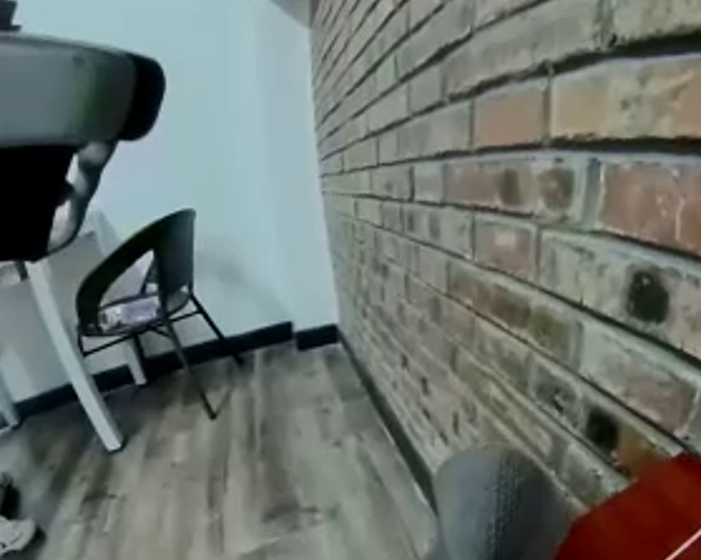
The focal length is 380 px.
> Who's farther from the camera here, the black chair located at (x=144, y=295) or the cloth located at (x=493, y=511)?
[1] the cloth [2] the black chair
[2]
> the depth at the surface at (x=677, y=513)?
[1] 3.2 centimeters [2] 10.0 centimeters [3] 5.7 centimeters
[2]
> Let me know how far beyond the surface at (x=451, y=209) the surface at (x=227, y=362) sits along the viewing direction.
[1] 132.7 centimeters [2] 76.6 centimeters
[1]
